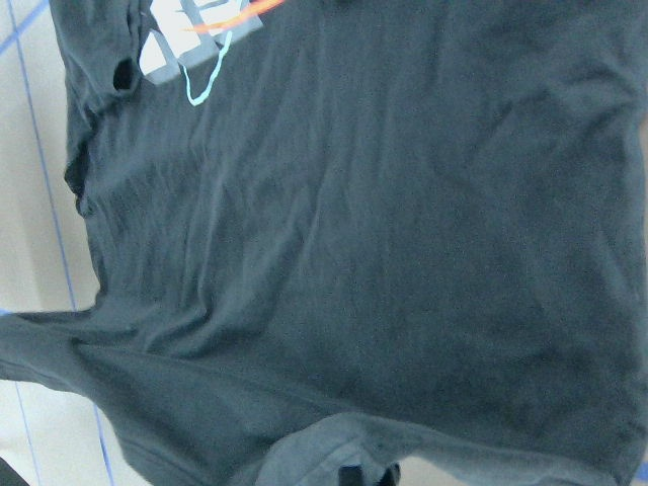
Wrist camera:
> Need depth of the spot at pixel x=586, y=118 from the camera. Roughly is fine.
21 cm
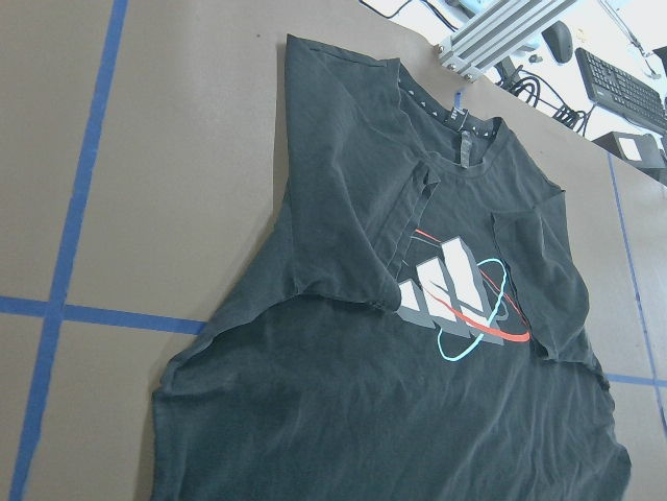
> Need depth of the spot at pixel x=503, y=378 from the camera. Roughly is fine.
51 cm
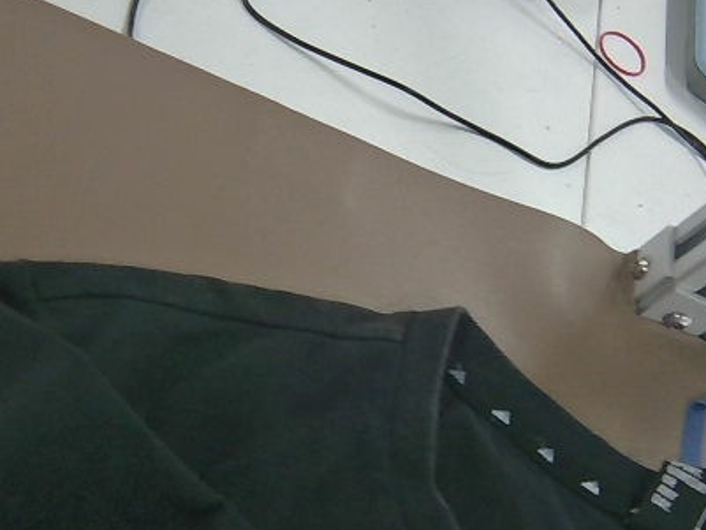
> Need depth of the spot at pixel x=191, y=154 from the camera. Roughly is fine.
29 cm
